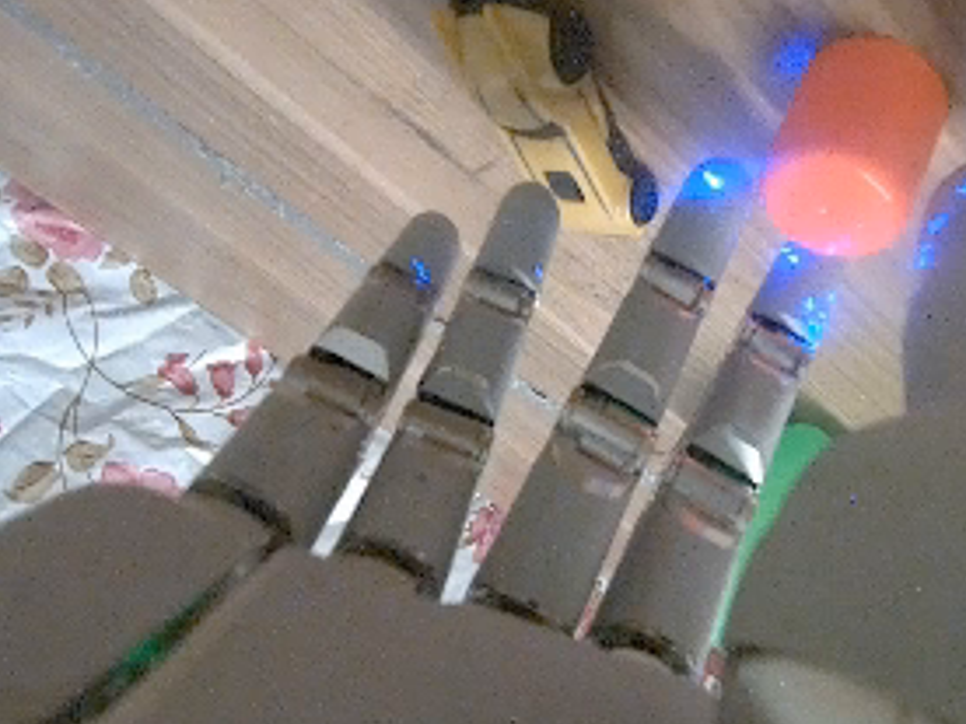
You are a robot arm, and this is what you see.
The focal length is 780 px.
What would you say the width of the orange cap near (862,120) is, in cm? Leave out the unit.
2.4
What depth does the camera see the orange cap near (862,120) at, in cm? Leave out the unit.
12.6
